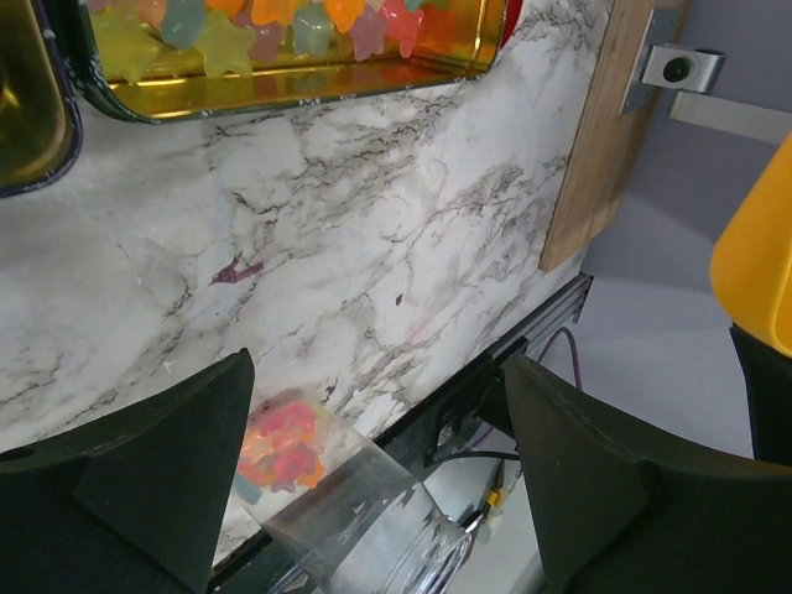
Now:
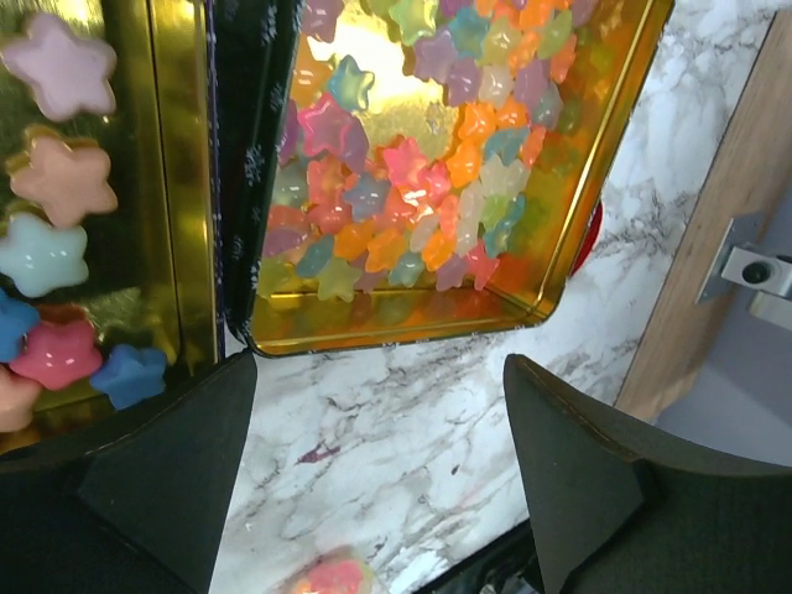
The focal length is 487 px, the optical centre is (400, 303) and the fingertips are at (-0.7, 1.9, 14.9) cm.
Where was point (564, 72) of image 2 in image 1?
out of view
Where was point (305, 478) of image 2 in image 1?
[226, 303]
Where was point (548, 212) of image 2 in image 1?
out of view
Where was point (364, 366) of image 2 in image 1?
[273, 152]
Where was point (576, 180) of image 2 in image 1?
out of view
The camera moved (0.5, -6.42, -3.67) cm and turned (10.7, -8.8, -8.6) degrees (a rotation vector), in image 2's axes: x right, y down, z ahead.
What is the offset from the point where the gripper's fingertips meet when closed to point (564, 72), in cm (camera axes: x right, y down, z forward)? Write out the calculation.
In image 1: out of view, so can't triangulate
Depth by eye ≈ 23.3 cm
Right of the camera ≈ 8.0 cm
Down from the camera ≈ -11.2 cm
Offset = (right, down, depth) − fingertips = (8.0, -11.2, 23.3) − (-0.7, 1.9, 14.9) = (8.7, -13.1, 8.4) cm
Would the fingertips close on that exact spot? no
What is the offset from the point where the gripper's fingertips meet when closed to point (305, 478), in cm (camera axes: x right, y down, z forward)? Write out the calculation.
In image 1: (226, 303)
Lens distortion: small
Corrected for the turn = (226, 303) rotated by (-10.7, 8.8, 8.6) degrees = (300, 373)
Parallax in y = 373 − 478 = -105 px
Pixels from centre = 373 − 303 = 70 px
Depth = (focal length × move down − pixels from centre × move ahead) / parallax = (487 × (-6.42) − 70 × (-3.67)) / (-105) = (-3126.54 − (-256.9)) / (-105) = -2869.64 / (-105) = 27.3 cm
Right of the camera = (x − centre x) × depth / focal length = (305 − 400) × 27.3 / 487 = -5.3 cm
Down from the camera = (y − centre y) × depth / focal length = (478 − 303) × 27.3 / 487 = 9.8 cm
Offset = (right, down, depth) − fingertips = (-5.3, 9.8, 27.3) − (-0.7, 1.9, 14.9) = (-4.6, 7.9, 12.4) cm
Would the fingertips close on that exact spot? no
